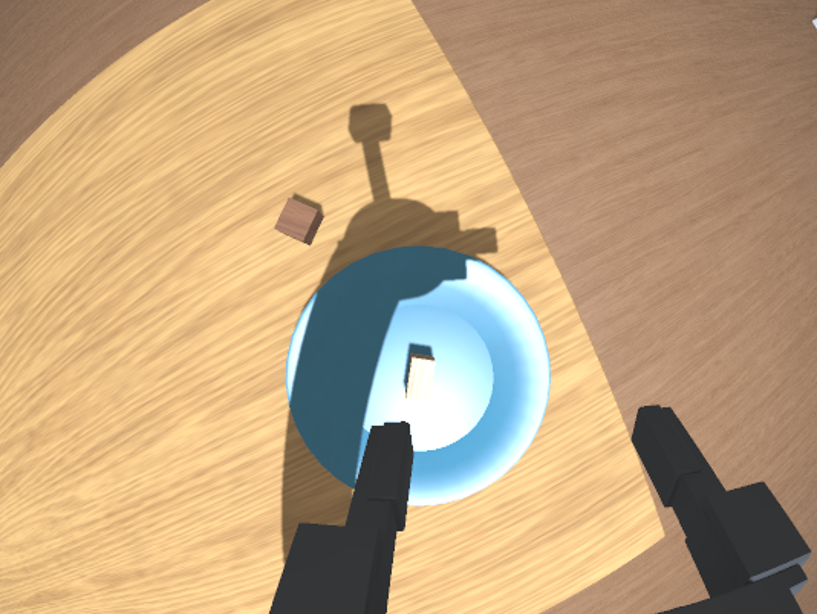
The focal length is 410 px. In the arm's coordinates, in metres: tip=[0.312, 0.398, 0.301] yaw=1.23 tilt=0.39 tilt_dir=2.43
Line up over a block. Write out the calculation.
Block: pixel (419, 377)
Where the gripper would land: (447, 348)
Error right in the picture ≈ -0.028 m
Error up in the picture ≈ -0.020 m
Picture right, in the arm's axes = (cos(yaw), sin(yaw)) = (cos(1.23), sin(1.23)) = (0.334, 0.942)
Picture up, in the arm's axes = (-sin(yaw), cos(yaw)) = (-0.942, 0.334)
Move = error right × picture right + error up × picture up = -0.028 × (0.334, 0.942) + (-0.020) × (-0.942, 0.334) = (0.009, -0.033) m
Target = tip + move = (0.312, 0.398) + (0.009, -0.033) = (0.321, 0.365) m
Distance to move = √(0.009² + (-0.033)²) = 0.034 m
Already lined up (within 0.02 m)? 0.034 ≥ 0.02, so no
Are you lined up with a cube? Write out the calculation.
Cube: pixel (299, 221)
Where the gripper would land: (447, 348)
Error right in the picture ≈ -0.130 m
Error up in the picture ≈ 0.118 m
Picture right, in the arm's axes = (cos(yaw), sin(yaw)) = (cos(1.23), sin(1.23)) = (0.334, 0.942)
Picture up, in the arm's axes = (-sin(yaw), cos(yaw)) = (-0.942, 0.334)
Move = error right × picture right + error up × picture up = -0.130 × (0.334, 0.942) + 0.118 × (-0.942, 0.334) = (-0.155, -0.083) m
Target = tip + move = (0.312, 0.398) + (-0.155, -0.083) = (0.157, 0.315) m
Distance to move = √((-0.155)² + (-0.083)²) = 0.176 m
Lined up (within 0.02 m)? 0.176 ≥ 0.02, so no
